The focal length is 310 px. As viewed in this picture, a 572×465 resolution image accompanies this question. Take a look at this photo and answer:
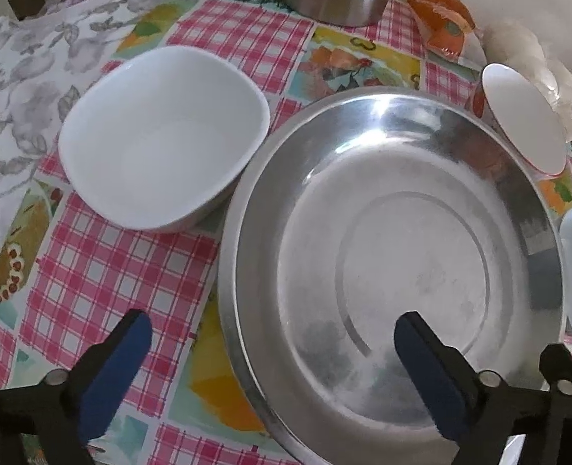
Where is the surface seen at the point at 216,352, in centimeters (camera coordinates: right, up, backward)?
(-4.1, -7.3, -17.5)

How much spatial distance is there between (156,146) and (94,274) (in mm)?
98

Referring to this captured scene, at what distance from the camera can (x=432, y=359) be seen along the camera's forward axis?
0.08m

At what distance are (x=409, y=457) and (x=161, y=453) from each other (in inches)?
5.84

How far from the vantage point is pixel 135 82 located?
0.16m

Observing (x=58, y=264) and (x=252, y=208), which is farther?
(x=58, y=264)

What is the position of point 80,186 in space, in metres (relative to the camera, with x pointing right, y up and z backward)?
(-0.102, 0.022, -0.128)

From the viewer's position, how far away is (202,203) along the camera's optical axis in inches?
5.33

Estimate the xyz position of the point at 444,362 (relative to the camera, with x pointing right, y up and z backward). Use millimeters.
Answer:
(46, -38, -77)

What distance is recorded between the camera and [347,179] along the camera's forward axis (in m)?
0.18

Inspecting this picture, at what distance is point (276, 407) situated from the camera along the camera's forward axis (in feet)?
0.38

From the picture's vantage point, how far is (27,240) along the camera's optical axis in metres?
0.17

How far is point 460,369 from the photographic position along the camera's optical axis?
0.237 feet

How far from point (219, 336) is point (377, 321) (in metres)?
0.09

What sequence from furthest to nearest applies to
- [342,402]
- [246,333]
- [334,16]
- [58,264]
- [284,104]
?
[334,16] → [284,104] → [58,264] → [342,402] → [246,333]

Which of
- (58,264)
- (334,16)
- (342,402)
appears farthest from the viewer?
(334,16)

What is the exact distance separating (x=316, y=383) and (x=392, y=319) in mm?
56

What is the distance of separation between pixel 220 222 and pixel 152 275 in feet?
0.18

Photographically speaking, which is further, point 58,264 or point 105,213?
point 58,264

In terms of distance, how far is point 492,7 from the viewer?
308 millimetres

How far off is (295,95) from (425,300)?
0.18m

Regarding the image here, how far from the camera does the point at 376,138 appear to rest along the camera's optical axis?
184 millimetres

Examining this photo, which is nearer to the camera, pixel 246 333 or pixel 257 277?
pixel 246 333
